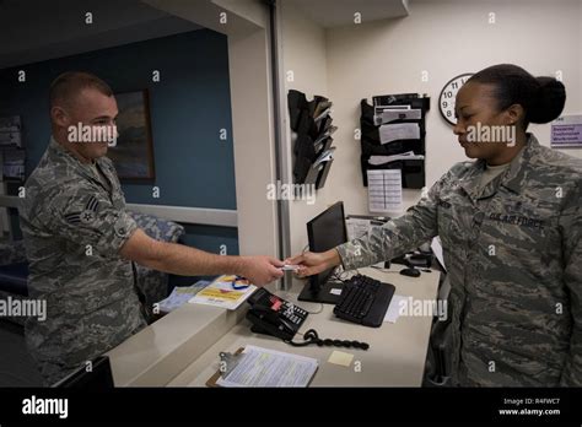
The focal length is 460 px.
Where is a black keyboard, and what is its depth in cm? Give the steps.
Location: (365, 301)
Opposite edges: (334, 311), (394, 290)
Apparent size = sqrt((394 - 334)^2 + (311 - 290)^2) = 64 px
Physical size: about 22.1 cm
Distance from the camera = focal length * physical size / apparent size = 460 * 22.1 / 64 = 158.8 cm
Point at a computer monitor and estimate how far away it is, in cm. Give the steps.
Location: (323, 242)
Opposite edges: (319, 302), (330, 206)
Apparent size = sqrt((330 - 319)^2 + (302 - 206)^2) = 97 px
Physical size: about 35.4 cm
Distance from the camera = focal length * physical size / apparent size = 460 * 35.4 / 97 = 167.9 cm
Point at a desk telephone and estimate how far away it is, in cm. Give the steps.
Location: (286, 322)
Opposite edges: (247, 301), (367, 349)
Apparent size = sqrt((367 - 247)^2 + (349 - 301)^2) = 129 px
Physical size: about 40.5 cm
Distance from the camera = focal length * physical size / apparent size = 460 * 40.5 / 129 = 144.4 cm
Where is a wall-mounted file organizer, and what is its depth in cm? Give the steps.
Location: (311, 138)
Opposite edges: (303, 93), (316, 188)
Apparent size = sqrt((316 - 303)^2 + (188 - 93)^2) = 96 px
Physical size: about 38.6 cm
Distance from the camera = focal length * physical size / apparent size = 460 * 38.6 / 96 = 185.0 cm
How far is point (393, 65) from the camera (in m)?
2.06
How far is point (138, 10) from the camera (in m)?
2.22
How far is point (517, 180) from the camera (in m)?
1.11
